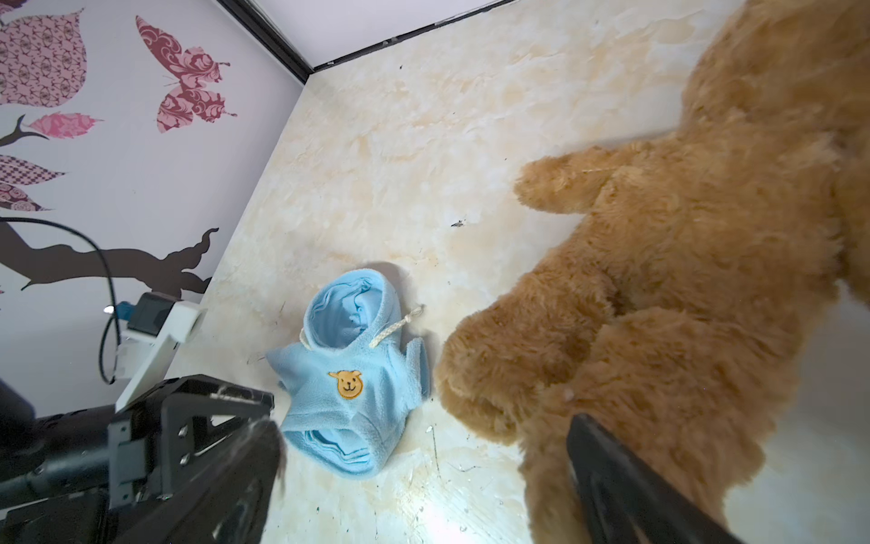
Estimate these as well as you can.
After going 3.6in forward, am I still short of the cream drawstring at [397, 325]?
Yes.
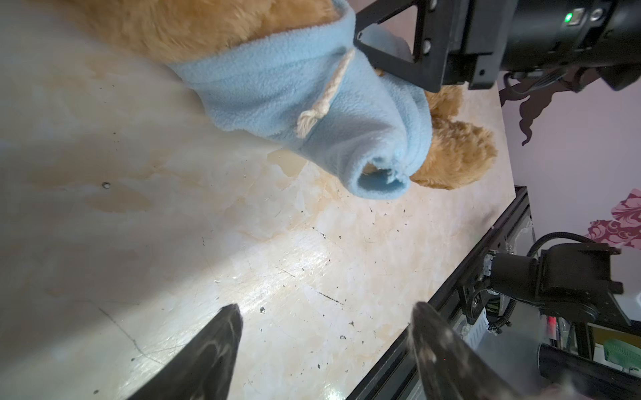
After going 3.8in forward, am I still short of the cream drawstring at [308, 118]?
No.
